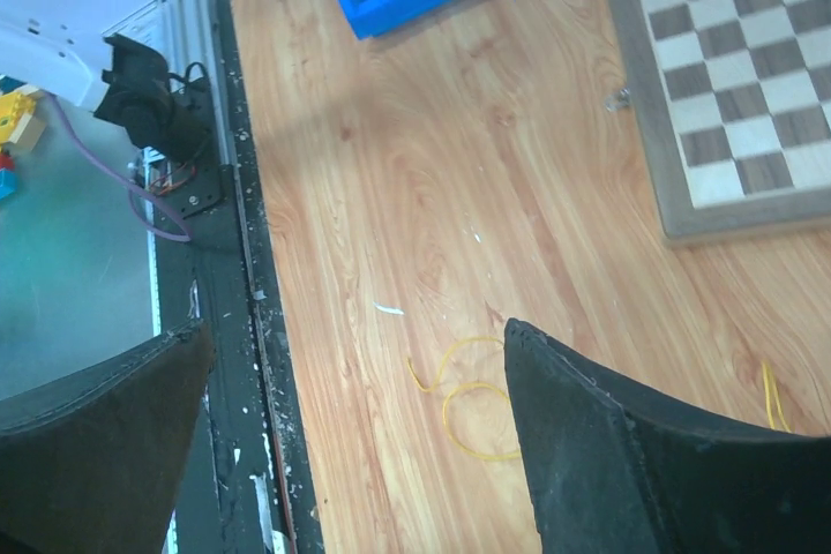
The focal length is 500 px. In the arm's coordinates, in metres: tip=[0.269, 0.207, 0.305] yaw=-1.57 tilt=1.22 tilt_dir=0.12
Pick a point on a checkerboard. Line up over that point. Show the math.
Checkerboard: at (760, 58)
Going straight down, the gripper lands at: (486, 402)
Offset right in the image ≈ 0.236 m
Offset up in the image ≈ 0.250 m
Image right, in the arm's axes = (cos(yaw), sin(yaw)) = (cos(-1.57), sin(-1.57)) = (0.001, -1.000)
Image up, in the arm's axes = (-sin(yaw), cos(yaw)) = (1.000, 0.001)
Move = offset right × image right + offset up × image up = 0.236 × (0.001, -1.000) + 0.250 × (1.000, 0.001) = (0.250, -0.236) m
Target = tip + move = (0.269, 0.207) + (0.250, -0.236) = (0.519, -0.029) m
Distance to move = √(0.250² + (-0.236)²) = 0.344 m
Lined up to begin with (within 0.02 m)? 0.344 ≥ 0.02, so no
